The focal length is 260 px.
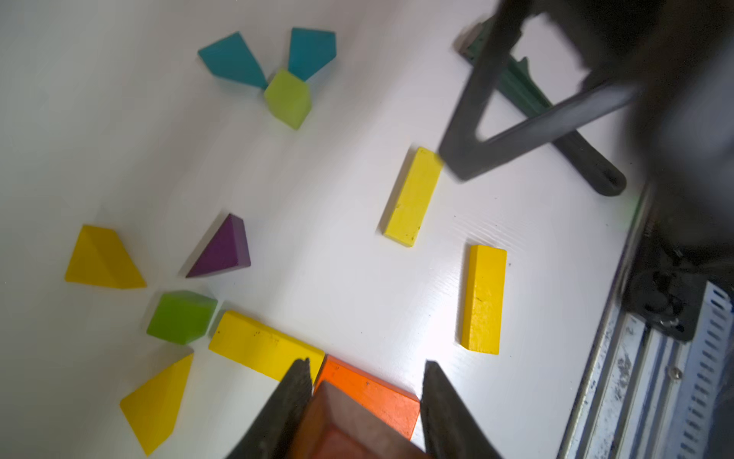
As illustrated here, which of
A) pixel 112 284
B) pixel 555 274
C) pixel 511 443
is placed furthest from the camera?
pixel 555 274

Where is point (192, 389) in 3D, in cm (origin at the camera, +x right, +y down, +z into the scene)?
(-14.4, 12.5, 21.3)

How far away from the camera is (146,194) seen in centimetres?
23.0

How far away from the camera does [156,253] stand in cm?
22.4

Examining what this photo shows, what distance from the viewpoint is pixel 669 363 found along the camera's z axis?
0.838ft

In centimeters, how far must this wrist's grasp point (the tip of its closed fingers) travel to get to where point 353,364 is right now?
14.6

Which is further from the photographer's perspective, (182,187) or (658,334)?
(658,334)

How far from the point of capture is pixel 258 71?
0.786 feet

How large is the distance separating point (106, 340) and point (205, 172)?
0.153 meters

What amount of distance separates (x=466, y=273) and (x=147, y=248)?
0.292 meters

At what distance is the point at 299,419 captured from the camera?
0.256 ft

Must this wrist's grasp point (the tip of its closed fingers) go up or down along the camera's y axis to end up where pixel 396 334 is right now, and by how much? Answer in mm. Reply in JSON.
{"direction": "down", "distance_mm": 40}

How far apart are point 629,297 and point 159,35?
53.0 centimetres

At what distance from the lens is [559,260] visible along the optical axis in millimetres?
262

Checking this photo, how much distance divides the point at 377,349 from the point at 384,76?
25.5 cm

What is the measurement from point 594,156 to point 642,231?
9.5 cm

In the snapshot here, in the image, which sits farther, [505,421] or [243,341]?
[505,421]

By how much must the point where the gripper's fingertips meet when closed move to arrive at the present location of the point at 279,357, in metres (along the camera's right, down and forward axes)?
(-0.072, 0.048, 0.115)

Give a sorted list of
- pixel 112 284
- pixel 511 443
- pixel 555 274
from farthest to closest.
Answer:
pixel 555 274, pixel 511 443, pixel 112 284

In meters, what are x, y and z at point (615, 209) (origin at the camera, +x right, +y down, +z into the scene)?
(0.269, -0.019, 0.276)

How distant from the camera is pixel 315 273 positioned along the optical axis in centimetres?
23.5

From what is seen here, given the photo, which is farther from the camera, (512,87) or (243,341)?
(512,87)

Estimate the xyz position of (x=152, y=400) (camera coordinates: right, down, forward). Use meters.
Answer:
(-0.156, 0.117, 0.187)

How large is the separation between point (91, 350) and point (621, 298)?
0.491 metres

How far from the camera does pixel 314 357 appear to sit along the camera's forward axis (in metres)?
0.212

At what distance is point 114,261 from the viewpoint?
0.665 feet

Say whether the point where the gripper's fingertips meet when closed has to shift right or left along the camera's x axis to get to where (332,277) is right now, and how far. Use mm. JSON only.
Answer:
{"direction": "left", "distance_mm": 31}
